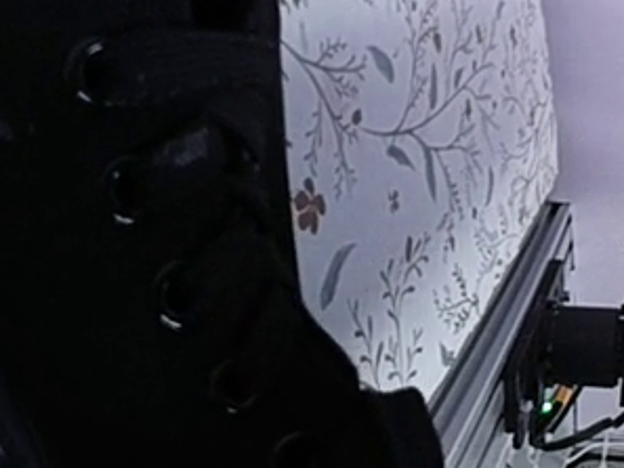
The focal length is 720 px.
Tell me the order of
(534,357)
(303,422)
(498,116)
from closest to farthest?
(303,422) → (498,116) → (534,357)

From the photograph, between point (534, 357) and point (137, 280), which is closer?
point (137, 280)

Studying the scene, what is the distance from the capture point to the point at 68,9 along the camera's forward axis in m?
0.083

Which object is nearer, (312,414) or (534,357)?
(312,414)

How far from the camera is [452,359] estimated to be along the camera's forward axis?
0.356m

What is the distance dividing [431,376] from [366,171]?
11.7cm

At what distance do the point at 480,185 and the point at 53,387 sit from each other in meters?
0.335

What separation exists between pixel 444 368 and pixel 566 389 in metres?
0.272

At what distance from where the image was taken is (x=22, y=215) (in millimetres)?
85

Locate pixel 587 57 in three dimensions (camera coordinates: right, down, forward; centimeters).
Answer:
(26.3, -16.9, 63.7)

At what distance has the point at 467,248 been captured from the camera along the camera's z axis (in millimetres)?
377

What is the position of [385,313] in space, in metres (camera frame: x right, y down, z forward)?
(0.029, 0.031, 0.278)

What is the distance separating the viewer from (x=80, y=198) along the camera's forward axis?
0.290ft

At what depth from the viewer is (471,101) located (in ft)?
1.262

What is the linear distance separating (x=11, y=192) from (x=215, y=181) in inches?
1.16

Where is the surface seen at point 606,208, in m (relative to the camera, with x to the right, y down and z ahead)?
(0.302, -0.027, 0.695)

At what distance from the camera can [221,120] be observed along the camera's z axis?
0.103 m

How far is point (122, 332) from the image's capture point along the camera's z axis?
94mm

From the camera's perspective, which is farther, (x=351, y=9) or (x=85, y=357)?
(x=351, y=9)

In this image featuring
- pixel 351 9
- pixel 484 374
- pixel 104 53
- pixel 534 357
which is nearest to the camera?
pixel 104 53

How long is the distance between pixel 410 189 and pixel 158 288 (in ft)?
0.717

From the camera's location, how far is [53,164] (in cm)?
8.6
